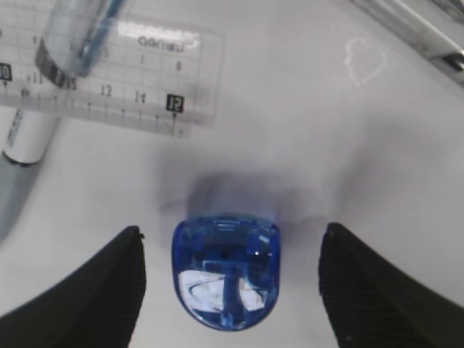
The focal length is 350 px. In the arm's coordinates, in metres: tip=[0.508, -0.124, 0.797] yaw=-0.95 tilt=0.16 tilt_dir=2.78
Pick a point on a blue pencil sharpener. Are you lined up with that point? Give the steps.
Blue pencil sharpener: pixel (225, 270)
Going straight down, the gripper lands at: (230, 235)
Error right in the picture ~ -0.001 m
Error up in the picture ~ -0.008 m
Picture right, in the arm's axes = (cos(yaw), sin(yaw)) = (cos(-0.95), sin(-0.95)) = (0.582, -0.813)
Picture up, in the arm's axes = (-sin(yaw), cos(yaw)) = (0.813, 0.582)
Move = error right * picture right + error up * picture up = -0.001 * (0.582, -0.813) + (-0.008) * (0.813, 0.582) = (-0.007, -0.004) m
New position = tip + move = (0.508, -0.124) + (-0.007, -0.004) = (0.501, -0.128) m
Distance to move = sqrt((-0.007)**2 + (-0.004)**2) = 0.008 m
Lined up (within 0.02 m)? 0.008 < 0.02, so yes
